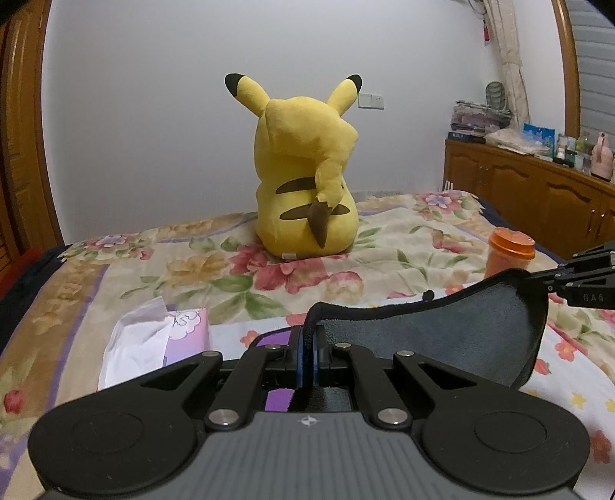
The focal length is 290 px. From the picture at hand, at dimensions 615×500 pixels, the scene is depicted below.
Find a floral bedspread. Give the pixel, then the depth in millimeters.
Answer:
[215, 269], 601 millimeters

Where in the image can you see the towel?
(454, 330)

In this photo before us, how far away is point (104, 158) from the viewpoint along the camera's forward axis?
1.20m

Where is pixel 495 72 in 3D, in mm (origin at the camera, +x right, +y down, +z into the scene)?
(1346, -1415, 1388)

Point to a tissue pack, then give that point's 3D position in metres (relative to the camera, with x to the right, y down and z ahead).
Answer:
(153, 339), at (-0.171, 0.079, 0.270)

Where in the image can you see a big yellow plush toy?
(303,169)

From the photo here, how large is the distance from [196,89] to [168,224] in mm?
771

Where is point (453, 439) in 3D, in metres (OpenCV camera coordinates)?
(0.031, 0.037, 0.048)

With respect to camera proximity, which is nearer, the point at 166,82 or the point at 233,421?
the point at 233,421

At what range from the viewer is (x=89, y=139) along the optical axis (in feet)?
3.65

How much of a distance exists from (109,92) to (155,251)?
46.53 inches

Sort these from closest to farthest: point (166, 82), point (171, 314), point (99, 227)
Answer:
point (171, 314) → point (166, 82) → point (99, 227)

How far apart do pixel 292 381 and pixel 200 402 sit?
0.03 metres

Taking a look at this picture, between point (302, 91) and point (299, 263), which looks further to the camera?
point (302, 91)

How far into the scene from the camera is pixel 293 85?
1.33 metres

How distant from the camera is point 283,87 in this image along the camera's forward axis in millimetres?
1323

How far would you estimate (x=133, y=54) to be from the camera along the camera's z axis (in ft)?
3.21

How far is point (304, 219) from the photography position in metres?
0.58

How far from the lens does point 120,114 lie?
1.12 metres

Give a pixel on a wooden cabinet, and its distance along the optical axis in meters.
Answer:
(538, 200), 1.087 meters

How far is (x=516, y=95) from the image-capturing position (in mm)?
1204

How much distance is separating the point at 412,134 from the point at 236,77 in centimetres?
139.2
